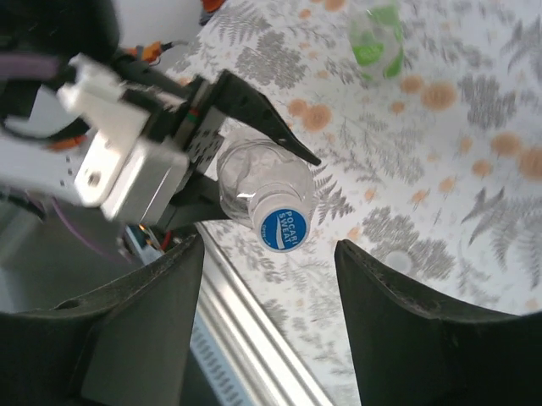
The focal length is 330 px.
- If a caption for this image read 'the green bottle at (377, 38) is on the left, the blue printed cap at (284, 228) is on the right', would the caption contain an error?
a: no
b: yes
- b
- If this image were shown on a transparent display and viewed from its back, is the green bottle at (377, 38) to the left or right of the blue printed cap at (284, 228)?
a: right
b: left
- b
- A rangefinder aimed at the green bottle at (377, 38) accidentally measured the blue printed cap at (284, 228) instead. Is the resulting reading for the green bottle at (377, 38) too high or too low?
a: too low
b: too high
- a
